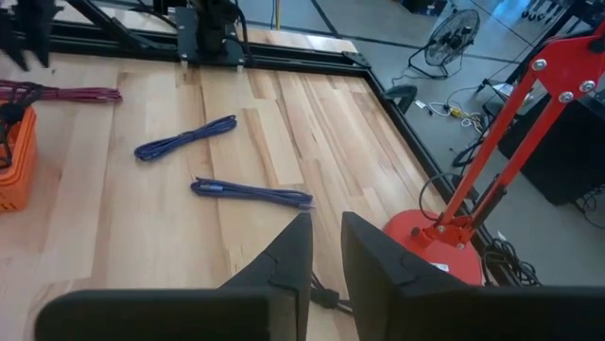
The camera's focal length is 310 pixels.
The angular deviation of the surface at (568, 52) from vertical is 0 degrees.
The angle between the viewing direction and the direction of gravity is 44 degrees.
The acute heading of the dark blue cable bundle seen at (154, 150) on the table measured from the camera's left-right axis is 45 degrees.
